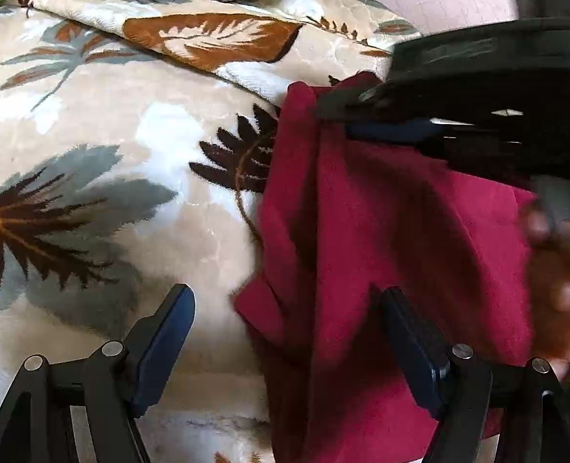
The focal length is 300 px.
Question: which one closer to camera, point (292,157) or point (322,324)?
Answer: Point (322,324), it seems.

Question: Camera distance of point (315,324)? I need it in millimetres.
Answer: Looks like 109 mm.

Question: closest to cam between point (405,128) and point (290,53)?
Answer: Should be point (405,128).

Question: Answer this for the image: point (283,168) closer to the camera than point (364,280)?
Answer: No

